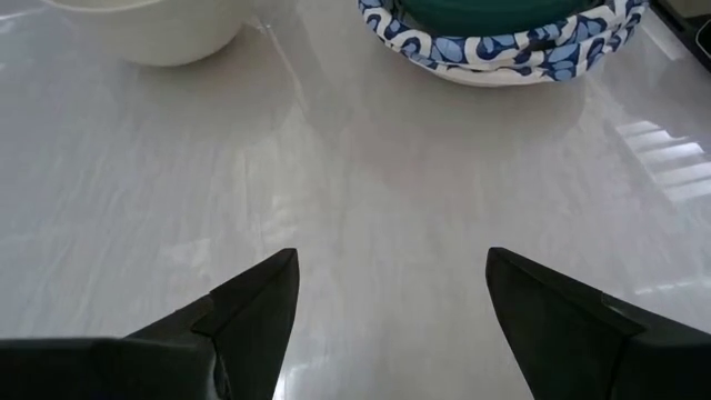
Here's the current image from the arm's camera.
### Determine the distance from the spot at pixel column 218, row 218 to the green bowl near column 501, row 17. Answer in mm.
About 208 millimeters

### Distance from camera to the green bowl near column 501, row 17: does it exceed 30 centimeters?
No

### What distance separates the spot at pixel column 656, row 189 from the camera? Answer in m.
About 0.215 meters

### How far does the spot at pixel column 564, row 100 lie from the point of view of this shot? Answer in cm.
About 25.4 centimeters

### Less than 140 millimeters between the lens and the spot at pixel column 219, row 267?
No

